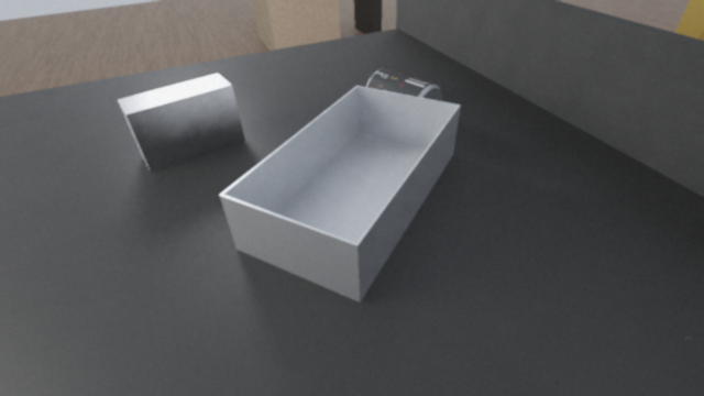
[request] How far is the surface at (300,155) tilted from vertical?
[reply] roughly 0 deg
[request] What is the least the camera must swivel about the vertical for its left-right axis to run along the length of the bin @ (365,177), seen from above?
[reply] roughly 61 deg
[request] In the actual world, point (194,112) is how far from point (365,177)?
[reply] roughly 26.6 cm
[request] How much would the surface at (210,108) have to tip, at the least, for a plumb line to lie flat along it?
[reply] roughly 0 deg
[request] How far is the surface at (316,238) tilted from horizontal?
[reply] roughly 90 deg
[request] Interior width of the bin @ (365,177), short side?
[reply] roughly 15.5 cm
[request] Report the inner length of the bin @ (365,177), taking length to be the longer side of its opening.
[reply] roughly 29.1 cm
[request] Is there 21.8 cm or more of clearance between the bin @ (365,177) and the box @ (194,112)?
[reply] no
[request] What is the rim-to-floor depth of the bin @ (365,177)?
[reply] roughly 7.7 cm
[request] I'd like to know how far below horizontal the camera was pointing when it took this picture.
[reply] roughly 39 deg
